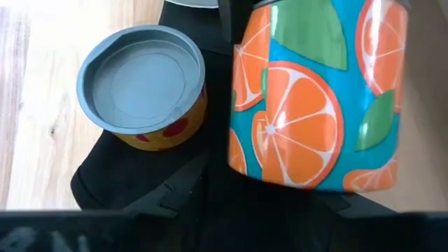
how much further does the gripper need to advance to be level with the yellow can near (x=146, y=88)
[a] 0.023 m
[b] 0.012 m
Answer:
[a]
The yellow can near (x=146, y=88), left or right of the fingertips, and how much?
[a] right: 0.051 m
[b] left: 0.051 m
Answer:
[b]
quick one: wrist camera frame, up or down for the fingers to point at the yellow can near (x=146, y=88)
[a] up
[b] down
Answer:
[a]
